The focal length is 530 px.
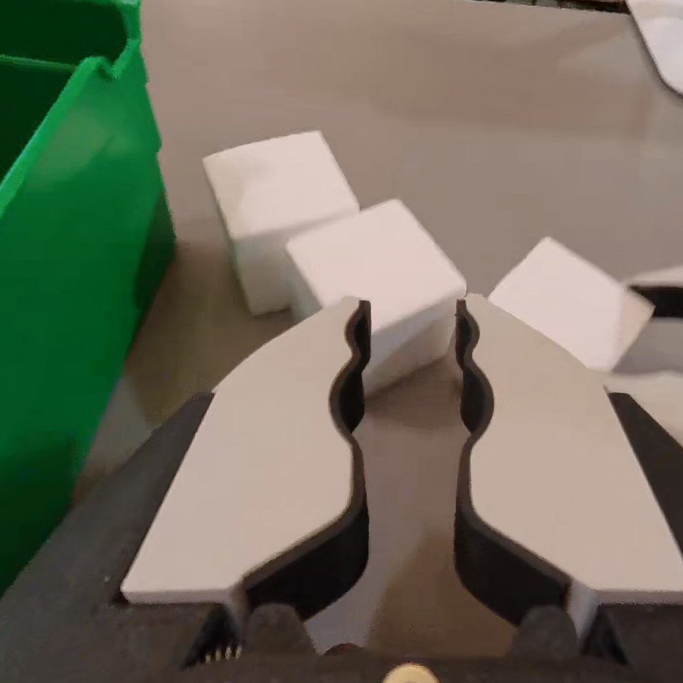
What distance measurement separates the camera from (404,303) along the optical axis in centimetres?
17.9

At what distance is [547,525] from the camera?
0.07m

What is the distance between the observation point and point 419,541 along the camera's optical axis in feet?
0.61

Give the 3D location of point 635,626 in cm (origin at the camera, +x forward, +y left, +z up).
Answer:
(5.5, -3.4, -3.2)

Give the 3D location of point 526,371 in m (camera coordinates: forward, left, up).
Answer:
(0.094, -0.035, -0.006)

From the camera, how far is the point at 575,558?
0.06 meters

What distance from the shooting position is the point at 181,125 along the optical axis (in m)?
0.30

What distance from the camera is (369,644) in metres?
0.17

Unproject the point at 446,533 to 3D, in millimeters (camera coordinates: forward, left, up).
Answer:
(187, -40, -69)

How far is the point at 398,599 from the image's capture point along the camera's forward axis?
177 millimetres

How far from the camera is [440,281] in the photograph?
18.4 centimetres

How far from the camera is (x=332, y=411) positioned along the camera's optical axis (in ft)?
0.30
